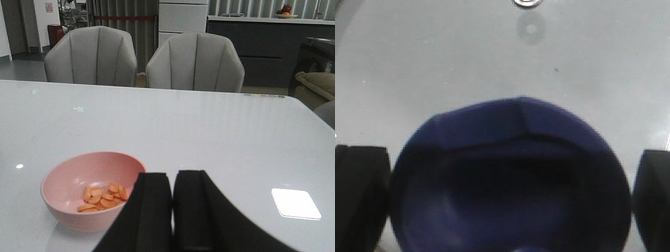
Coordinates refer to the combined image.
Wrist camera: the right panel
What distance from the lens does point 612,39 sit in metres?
0.15

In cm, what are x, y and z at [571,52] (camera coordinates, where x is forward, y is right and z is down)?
(15.5, 2.5, -2.6)

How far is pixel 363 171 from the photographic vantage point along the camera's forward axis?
97mm

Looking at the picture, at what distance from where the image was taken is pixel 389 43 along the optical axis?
0.16 metres

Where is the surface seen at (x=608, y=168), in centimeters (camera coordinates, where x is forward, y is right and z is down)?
(10.9, 2.6, 1.0)

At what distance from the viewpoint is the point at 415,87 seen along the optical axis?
167mm

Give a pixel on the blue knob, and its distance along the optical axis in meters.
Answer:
(512, 197), 0.118 meters

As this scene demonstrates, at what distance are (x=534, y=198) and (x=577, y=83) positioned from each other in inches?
2.26

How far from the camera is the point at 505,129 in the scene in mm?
108

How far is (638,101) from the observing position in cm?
15.9

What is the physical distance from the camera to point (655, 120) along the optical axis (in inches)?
6.34

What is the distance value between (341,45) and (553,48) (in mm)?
79

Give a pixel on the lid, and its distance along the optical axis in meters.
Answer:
(530, 54), 0.157 meters

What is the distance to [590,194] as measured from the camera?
113 mm

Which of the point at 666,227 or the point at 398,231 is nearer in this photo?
the point at 666,227

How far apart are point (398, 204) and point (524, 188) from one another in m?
0.03

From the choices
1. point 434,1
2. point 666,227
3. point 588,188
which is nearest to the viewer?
point 666,227

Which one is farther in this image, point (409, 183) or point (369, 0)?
point (369, 0)
